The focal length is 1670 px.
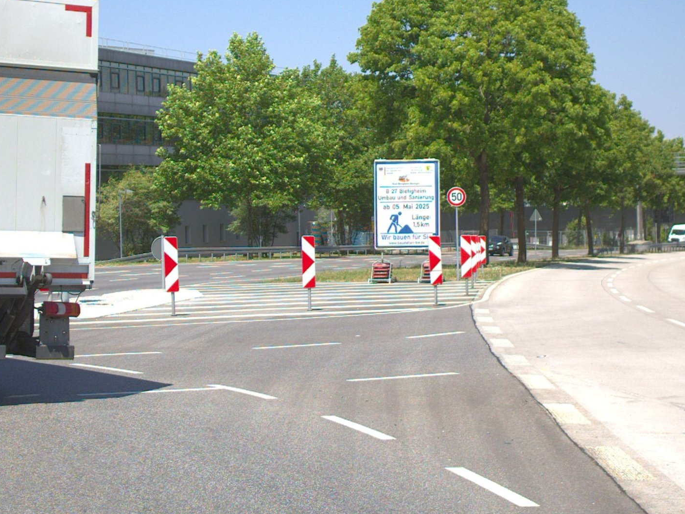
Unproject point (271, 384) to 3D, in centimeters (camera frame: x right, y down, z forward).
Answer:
(-70, 125, 1639)

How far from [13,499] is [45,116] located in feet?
16.6

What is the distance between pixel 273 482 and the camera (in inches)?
393

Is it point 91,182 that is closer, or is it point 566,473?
point 566,473

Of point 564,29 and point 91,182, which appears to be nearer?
point 91,182

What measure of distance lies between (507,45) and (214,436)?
59047 millimetres

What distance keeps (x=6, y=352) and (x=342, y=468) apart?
4064 millimetres

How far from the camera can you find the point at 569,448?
38.3ft

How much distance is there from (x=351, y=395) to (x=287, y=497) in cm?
598

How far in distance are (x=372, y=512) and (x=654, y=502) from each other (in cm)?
167

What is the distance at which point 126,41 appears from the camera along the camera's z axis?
45.8 feet

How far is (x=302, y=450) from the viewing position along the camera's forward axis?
1145 cm

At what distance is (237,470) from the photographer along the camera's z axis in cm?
1043

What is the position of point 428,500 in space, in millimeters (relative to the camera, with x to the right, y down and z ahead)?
(476, 1340, 9264)

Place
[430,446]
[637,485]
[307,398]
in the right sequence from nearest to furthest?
[637,485] < [430,446] < [307,398]

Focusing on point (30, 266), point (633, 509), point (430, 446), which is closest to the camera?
point (633, 509)

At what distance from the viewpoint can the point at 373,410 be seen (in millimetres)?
14049

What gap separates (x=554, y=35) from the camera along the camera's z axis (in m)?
72.4

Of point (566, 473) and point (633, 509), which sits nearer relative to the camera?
point (633, 509)

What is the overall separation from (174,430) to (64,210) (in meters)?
2.26

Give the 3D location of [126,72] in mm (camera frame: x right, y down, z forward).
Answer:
(-1817, -1540, 13949)

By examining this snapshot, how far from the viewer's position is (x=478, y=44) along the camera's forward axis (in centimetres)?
6944

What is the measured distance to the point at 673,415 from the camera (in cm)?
1408
